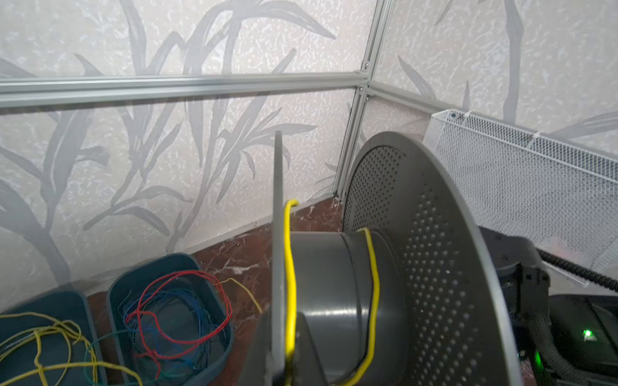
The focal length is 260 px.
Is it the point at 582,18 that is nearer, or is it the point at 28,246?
the point at 28,246

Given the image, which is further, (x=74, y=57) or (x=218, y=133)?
(x=218, y=133)

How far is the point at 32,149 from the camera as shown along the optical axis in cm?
36.8

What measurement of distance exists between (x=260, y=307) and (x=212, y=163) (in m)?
0.32

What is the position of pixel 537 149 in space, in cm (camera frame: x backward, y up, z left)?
(-54.8, 8.1, -43.7)

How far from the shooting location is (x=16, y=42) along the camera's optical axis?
0.31m

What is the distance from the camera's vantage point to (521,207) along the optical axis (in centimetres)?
58.6

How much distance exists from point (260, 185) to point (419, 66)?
0.52 m

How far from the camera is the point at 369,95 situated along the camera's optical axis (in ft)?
2.68

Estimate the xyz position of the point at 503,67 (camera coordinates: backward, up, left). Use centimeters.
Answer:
(-58.7, 25.2, -40.9)

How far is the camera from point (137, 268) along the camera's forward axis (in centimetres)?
49.9

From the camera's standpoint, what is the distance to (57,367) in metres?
0.39

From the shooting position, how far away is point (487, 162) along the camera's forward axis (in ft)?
1.99

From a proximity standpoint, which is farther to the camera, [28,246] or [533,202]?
[533,202]

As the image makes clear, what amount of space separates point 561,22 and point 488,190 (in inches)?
12.37

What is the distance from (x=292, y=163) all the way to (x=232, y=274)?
346 millimetres

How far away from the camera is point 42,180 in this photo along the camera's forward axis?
1.295ft

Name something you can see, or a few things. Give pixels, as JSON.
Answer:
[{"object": "yellow cable", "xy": [376, 281]}, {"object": "grey spool", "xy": [432, 269]}]
